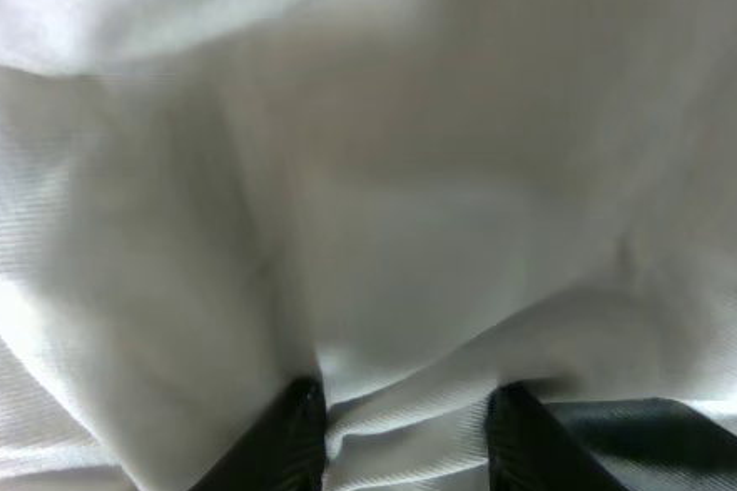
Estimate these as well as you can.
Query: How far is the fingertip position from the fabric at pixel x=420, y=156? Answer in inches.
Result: 2 in.
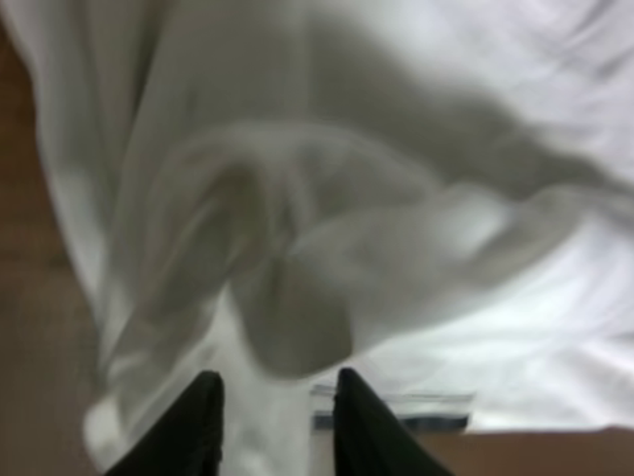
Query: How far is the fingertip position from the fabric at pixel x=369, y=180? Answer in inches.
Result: 4 in.
